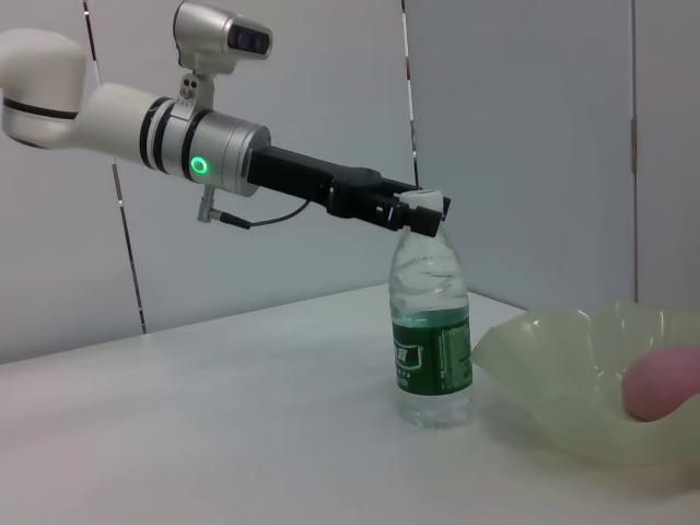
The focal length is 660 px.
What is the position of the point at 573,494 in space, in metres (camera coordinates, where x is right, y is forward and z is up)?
(0.132, 0.409, -0.141)

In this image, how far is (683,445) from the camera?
0.397 metres

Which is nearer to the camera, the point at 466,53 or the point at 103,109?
the point at 103,109

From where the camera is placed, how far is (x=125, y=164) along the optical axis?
0.797 metres

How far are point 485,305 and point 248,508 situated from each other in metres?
0.452

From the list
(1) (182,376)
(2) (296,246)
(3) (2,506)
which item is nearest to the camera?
(3) (2,506)

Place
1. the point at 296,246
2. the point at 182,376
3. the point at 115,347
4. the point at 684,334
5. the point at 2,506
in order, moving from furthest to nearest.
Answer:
the point at 296,246, the point at 115,347, the point at 182,376, the point at 684,334, the point at 2,506

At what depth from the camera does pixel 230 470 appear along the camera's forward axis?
0.475 meters

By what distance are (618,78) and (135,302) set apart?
600 mm

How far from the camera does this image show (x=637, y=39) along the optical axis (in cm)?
56.0

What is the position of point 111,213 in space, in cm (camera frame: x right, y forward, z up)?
(-29.6, 80.1, 6.0)

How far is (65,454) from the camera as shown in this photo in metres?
0.525

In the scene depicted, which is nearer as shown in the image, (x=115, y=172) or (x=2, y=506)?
(x=2, y=506)

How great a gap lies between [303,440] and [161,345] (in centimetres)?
32.5

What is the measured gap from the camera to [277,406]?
0.577 m

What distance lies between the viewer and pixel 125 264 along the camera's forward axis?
817 millimetres

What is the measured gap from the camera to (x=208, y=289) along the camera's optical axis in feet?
2.832

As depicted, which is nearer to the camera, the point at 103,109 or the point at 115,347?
the point at 103,109

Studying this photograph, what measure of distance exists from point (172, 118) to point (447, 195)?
1.549 feet

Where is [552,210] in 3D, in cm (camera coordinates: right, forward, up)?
(20.5, 69.6, 5.6)

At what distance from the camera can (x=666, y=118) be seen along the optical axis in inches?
21.57

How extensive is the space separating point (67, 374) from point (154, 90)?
342 mm

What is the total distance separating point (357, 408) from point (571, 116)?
1.142 feet
